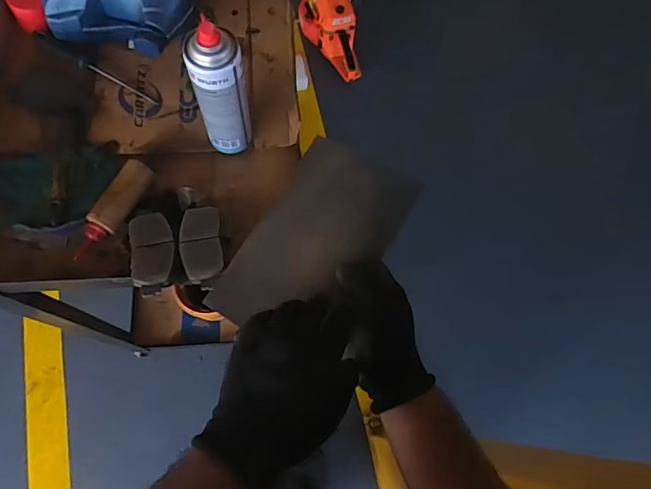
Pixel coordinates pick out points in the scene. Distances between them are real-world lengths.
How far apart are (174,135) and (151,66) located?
14.3 centimetres

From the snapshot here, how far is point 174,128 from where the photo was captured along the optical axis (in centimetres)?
72.3

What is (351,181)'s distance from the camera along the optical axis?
0.505 meters

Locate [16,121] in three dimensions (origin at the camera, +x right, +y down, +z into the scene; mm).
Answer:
(-473, -188, 699)

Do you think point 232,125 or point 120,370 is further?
point 120,370

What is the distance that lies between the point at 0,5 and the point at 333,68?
1.315 meters

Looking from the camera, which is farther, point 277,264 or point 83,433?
point 83,433

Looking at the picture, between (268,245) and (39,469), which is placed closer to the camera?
(268,245)

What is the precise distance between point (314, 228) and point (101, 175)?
1.216 ft

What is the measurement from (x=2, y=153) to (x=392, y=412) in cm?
65.6

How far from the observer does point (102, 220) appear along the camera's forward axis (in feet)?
2.092

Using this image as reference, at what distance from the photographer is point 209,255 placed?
61.4 centimetres

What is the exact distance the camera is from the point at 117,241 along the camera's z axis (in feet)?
2.130

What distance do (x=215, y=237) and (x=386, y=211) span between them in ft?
0.849

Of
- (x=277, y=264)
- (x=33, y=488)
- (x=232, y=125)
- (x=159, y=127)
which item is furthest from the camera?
(x=33, y=488)

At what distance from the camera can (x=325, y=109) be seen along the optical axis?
6.274ft

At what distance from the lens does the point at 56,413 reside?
1.335 m

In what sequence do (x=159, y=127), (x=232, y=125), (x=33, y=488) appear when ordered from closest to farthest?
(x=232, y=125) < (x=159, y=127) < (x=33, y=488)

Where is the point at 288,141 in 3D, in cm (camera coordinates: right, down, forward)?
(-5.8, -16.2, 72.9)

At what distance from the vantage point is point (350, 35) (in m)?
1.817

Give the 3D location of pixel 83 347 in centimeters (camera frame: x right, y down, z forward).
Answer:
(-71.1, 30.2, 136.1)

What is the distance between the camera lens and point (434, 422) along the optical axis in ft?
1.360

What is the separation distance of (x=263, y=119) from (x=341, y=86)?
1.213 meters
